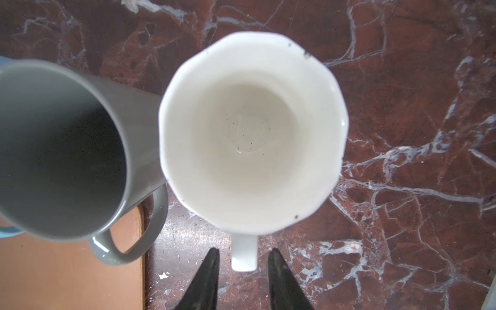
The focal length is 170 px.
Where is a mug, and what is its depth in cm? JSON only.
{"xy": [52, 159], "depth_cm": 10.8}
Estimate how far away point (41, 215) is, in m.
0.092
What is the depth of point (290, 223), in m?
0.081
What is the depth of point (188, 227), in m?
0.211
